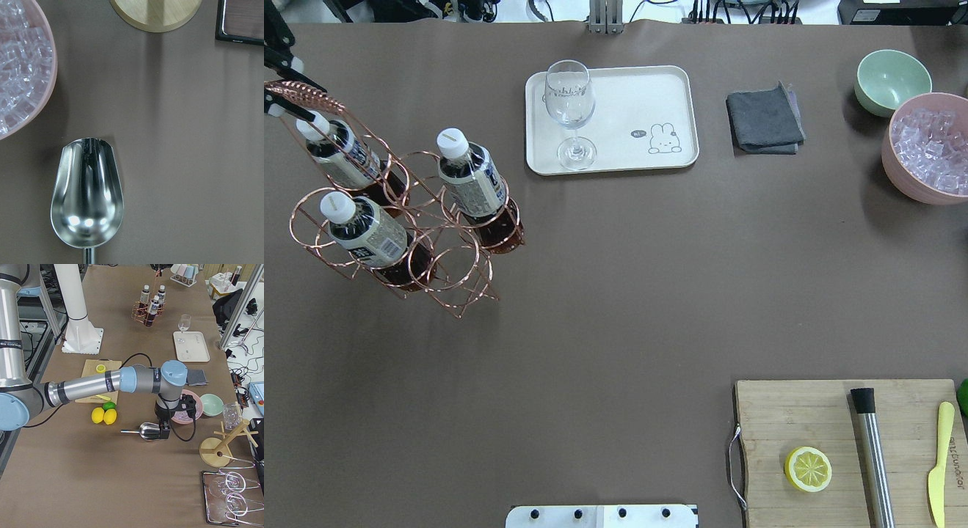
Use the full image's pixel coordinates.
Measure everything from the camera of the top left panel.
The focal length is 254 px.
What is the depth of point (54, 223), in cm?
33.5
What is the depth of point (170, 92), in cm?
38.9
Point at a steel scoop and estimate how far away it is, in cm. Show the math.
Pixel: (87, 193)
Edges: (52, 201), (123, 201)
Size in pixels = 123 − 52 = 71 px
Real size ≈ 9.6 cm
Distance = focal length × real size ÷ size in pixels = 254 × 9.6 ÷ 71 = 34.3 cm
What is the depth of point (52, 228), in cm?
37.6
